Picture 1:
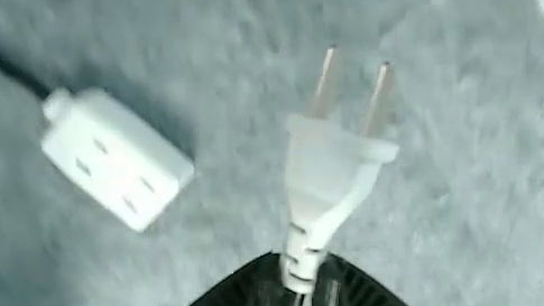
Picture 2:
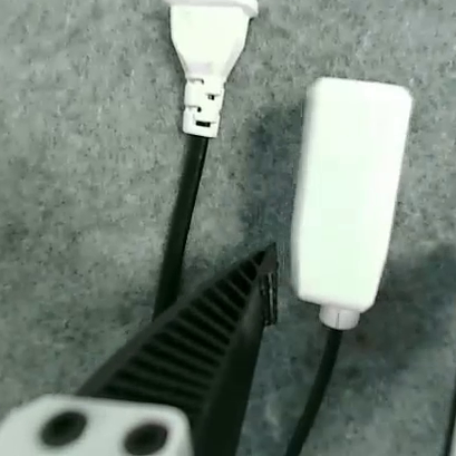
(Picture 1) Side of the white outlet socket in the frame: left.
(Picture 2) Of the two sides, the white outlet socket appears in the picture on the right.
